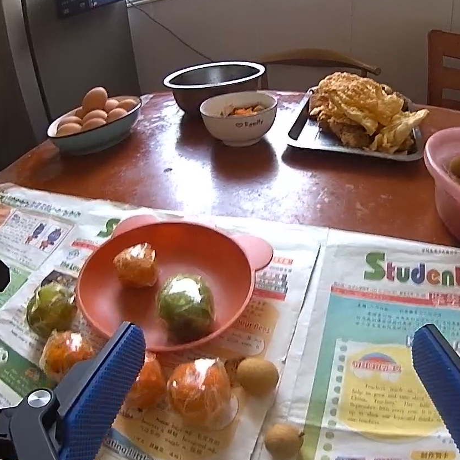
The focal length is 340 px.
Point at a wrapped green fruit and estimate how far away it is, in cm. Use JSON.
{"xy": [185, 306], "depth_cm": 22.3}
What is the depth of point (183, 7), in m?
1.07
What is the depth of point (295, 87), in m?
1.25
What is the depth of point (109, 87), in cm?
106.4
